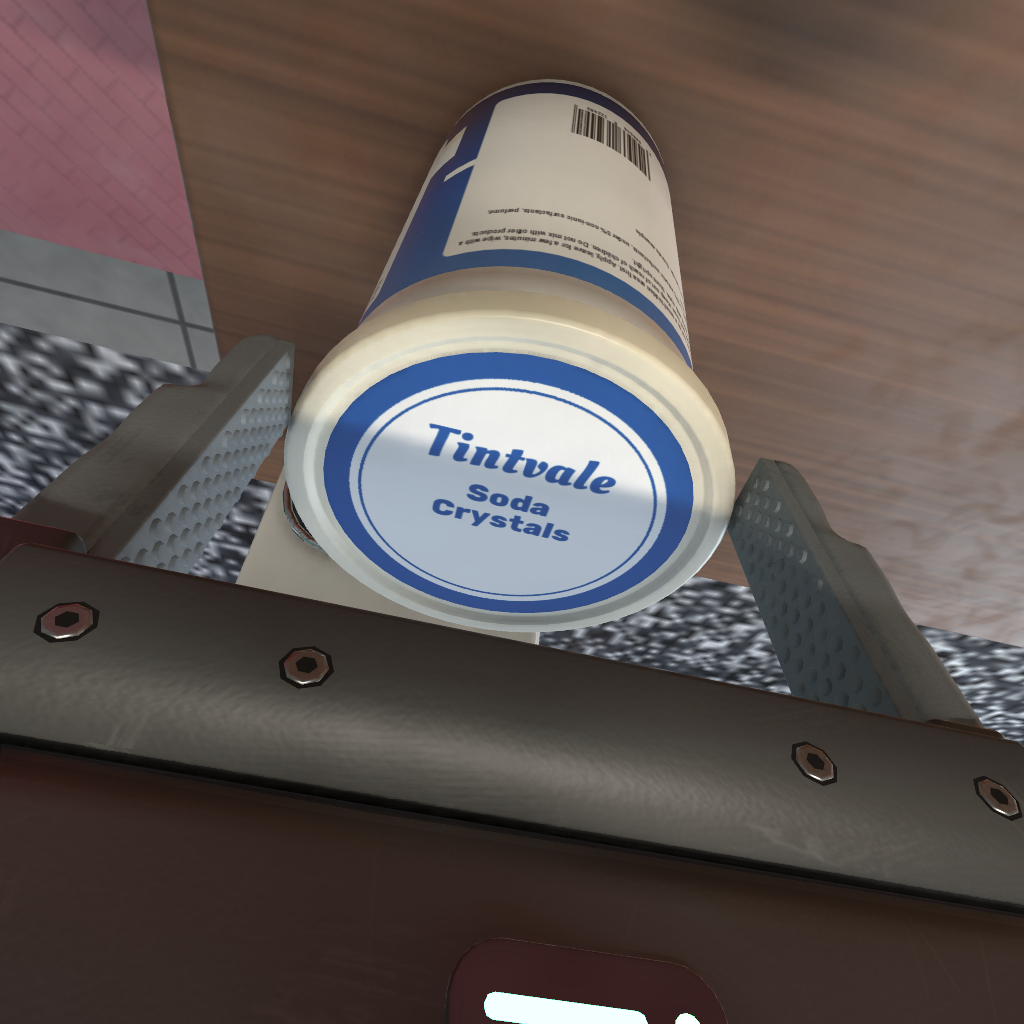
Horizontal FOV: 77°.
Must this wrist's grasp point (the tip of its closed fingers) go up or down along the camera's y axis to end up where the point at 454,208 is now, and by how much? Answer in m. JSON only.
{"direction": "up", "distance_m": 0.063}

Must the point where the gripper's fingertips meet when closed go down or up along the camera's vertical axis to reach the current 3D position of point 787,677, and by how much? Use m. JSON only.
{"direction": "down", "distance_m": 0.048}

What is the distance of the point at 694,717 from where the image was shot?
6.5cm

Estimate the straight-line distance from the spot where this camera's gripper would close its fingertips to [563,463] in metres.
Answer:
0.01

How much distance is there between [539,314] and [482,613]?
103 mm

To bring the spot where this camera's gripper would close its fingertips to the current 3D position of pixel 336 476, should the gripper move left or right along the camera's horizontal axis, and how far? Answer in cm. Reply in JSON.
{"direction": "left", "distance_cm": 4.6}

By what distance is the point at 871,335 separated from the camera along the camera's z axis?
0.933 ft

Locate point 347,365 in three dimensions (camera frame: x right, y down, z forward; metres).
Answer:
(-0.034, -0.030, 0.132)

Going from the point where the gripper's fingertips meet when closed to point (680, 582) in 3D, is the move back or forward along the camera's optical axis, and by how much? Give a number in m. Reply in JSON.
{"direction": "forward", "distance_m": 0.024}

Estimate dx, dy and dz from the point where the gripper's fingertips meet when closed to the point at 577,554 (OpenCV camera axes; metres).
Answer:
(0.014, 0.029, 0.021)

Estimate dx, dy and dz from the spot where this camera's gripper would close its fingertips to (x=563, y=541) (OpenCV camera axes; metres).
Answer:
(0.010, 0.025, 0.017)

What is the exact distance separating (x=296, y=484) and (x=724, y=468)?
10.2cm

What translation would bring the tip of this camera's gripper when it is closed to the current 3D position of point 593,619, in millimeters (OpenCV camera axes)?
(21, 49, 40)

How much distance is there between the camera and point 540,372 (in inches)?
5.17

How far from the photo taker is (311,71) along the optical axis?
0.22 meters

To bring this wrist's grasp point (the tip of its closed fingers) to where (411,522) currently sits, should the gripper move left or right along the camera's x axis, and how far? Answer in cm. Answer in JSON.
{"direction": "left", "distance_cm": 3.0}

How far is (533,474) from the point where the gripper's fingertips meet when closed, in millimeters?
9

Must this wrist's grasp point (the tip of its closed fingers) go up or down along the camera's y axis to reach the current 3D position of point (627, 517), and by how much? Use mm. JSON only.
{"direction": "down", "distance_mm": 19}

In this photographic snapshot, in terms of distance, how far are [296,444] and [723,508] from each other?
10.1 cm

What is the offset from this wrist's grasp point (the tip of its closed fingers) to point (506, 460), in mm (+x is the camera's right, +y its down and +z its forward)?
(-5, 5, -2)
